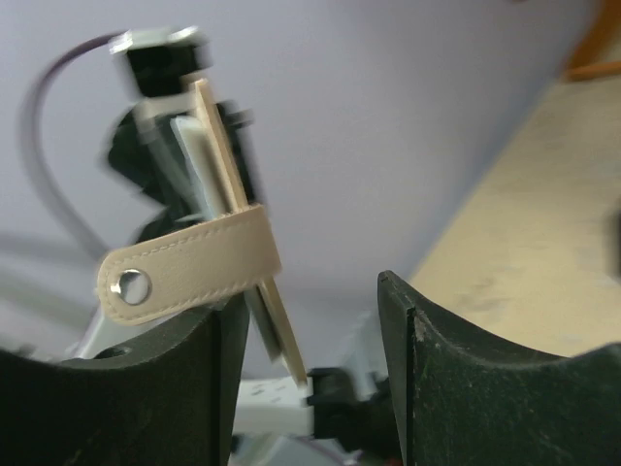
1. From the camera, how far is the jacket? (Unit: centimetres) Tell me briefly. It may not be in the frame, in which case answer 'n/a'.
n/a
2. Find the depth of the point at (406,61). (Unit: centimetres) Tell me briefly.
The point at (406,61) appears at a camera distance of 62.0 cm.
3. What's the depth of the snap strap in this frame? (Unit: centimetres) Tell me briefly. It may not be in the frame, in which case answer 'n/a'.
In camera coordinates, the snap strap has a depth of 9.8 cm.
